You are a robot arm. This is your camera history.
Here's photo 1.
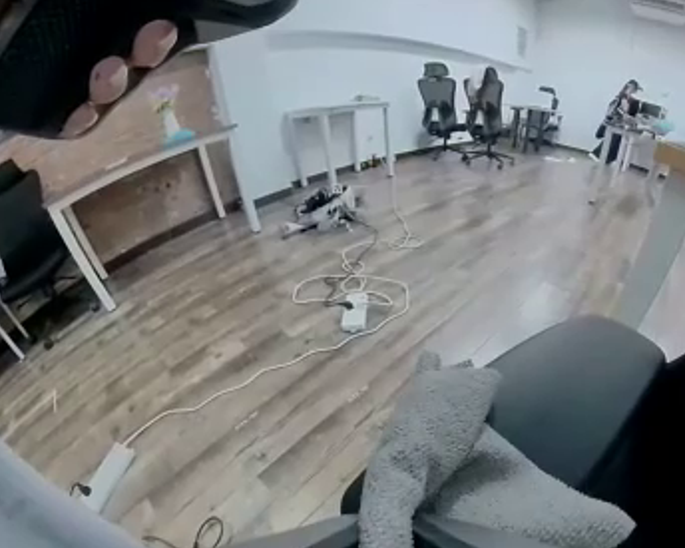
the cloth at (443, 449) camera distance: 9.2 centimetres
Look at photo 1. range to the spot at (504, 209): 213.8 centimetres
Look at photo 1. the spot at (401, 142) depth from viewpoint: 376.4 centimetres
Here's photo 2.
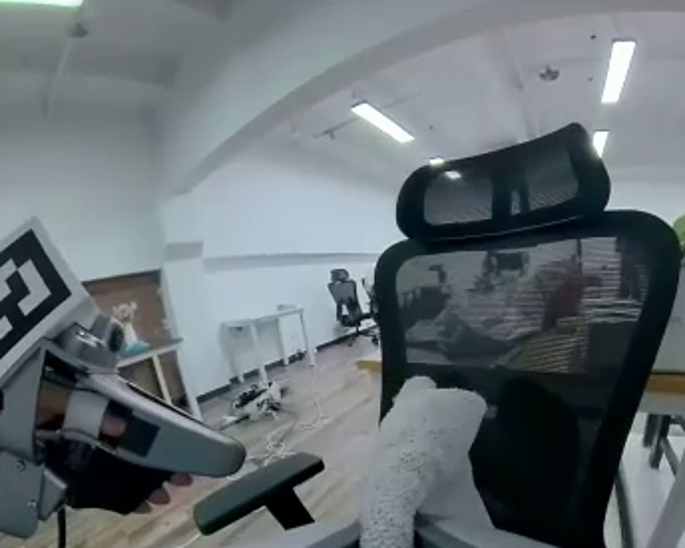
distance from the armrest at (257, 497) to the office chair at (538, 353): 49.4 centimetres
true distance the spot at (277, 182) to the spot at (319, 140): 84.7 centimetres
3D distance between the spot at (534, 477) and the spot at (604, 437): 12.1 centimetres
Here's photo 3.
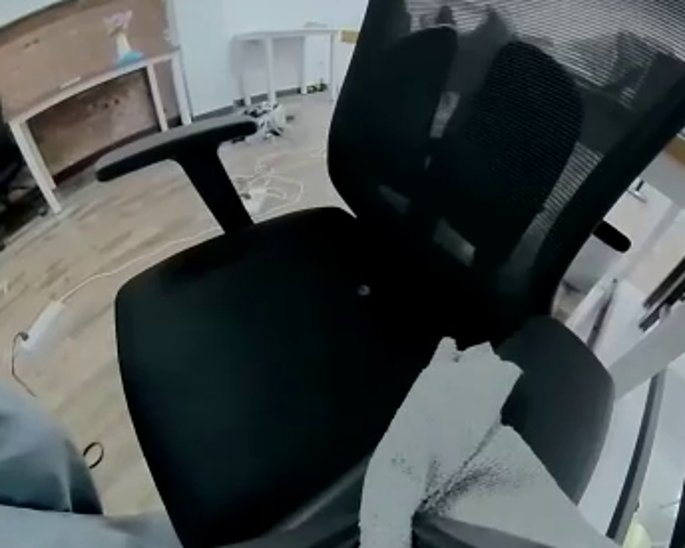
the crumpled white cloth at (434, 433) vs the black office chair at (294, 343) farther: the black office chair
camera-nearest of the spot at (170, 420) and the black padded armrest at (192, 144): the spot at (170, 420)
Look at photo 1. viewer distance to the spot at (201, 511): 62.5 centimetres
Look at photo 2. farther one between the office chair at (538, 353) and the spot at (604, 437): the office chair at (538, 353)
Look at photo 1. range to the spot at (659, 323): 92.0 centimetres
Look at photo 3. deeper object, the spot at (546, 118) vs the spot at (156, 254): the spot at (156, 254)
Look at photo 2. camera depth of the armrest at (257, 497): 39.3 centimetres
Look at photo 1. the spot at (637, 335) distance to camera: 14.7 centimetres
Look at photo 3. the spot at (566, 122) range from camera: 23.6 centimetres
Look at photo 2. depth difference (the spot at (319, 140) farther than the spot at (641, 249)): 403.8 centimetres
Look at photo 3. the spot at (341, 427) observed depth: 29.2 centimetres
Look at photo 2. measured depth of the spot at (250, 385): 316.5 centimetres
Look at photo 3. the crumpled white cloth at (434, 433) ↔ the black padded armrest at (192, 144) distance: 50.1 centimetres
